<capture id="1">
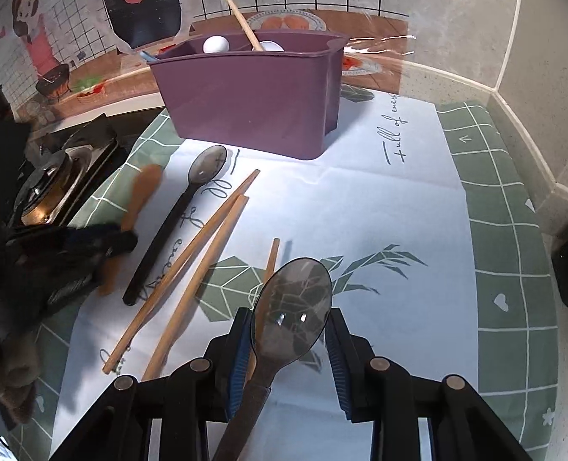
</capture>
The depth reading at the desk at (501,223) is 17.1 cm.
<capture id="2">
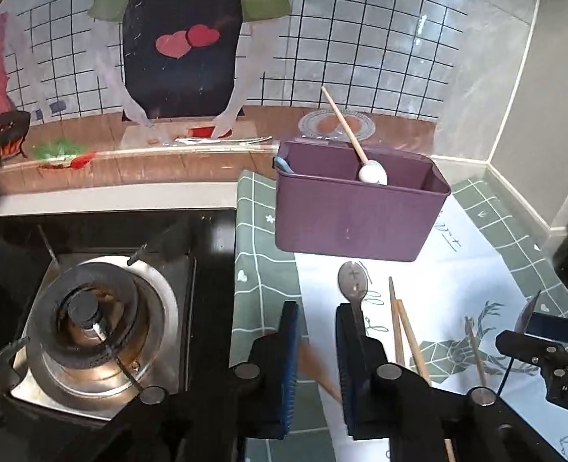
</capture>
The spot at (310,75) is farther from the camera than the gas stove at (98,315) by 14.5 cm.
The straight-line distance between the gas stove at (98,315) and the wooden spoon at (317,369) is 20.3 cm.
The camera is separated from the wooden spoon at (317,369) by 25.4 cm.
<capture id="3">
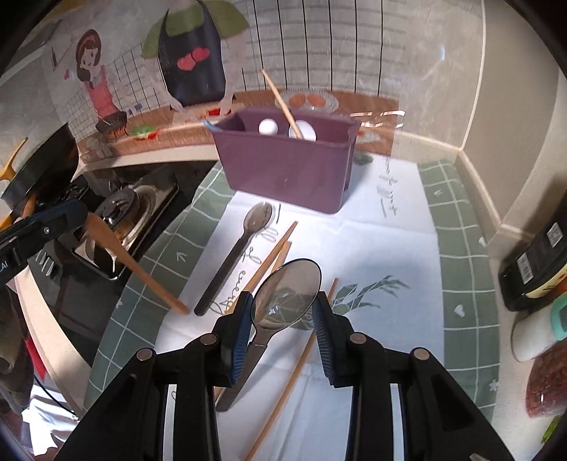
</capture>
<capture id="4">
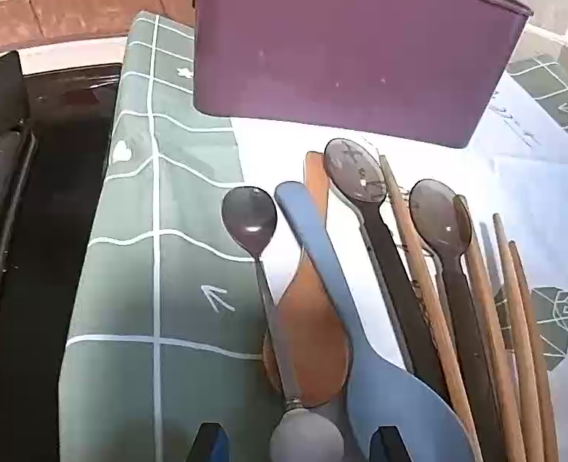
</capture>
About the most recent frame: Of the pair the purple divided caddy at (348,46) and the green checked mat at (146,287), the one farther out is the purple divided caddy.
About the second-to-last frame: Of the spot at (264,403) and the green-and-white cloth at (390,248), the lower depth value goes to the spot at (264,403).
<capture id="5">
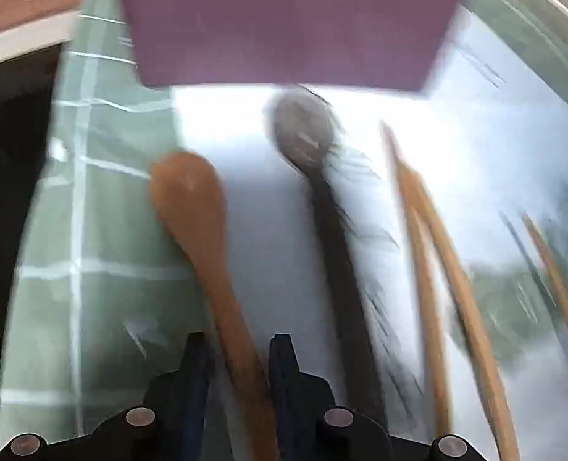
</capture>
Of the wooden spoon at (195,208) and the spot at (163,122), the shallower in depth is the wooden spoon at (195,208).
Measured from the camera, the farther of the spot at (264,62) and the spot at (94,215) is the spot at (264,62).
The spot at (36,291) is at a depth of 11.2 cm.
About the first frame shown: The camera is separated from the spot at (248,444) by 10.8 cm.
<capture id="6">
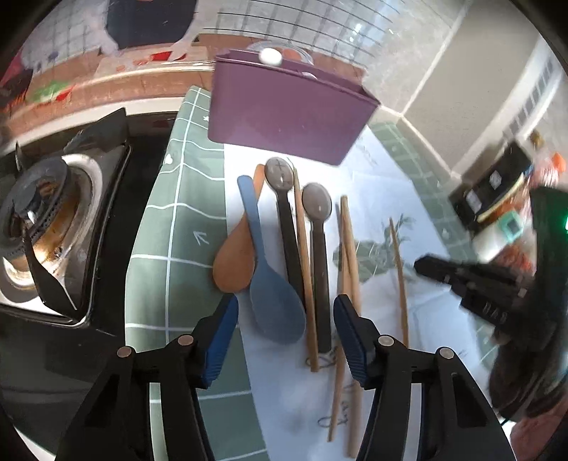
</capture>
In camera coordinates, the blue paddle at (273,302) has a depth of 14.9 cm.
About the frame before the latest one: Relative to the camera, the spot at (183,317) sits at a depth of 12.9 cm.
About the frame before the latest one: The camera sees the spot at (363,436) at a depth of 7.0 cm.
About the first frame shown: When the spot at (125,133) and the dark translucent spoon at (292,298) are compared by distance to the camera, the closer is the dark translucent spoon at (292,298).
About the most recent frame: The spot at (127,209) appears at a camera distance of 15.4 cm.
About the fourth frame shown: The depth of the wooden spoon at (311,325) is 16.5 cm.
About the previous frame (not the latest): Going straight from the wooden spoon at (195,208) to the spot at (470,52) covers 25.4 cm.
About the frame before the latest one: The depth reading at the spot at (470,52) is 25.6 cm.
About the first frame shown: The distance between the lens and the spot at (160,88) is 22.5 cm.
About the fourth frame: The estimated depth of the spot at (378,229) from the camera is 21.0 cm.
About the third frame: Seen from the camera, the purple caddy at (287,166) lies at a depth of 24.9 cm.
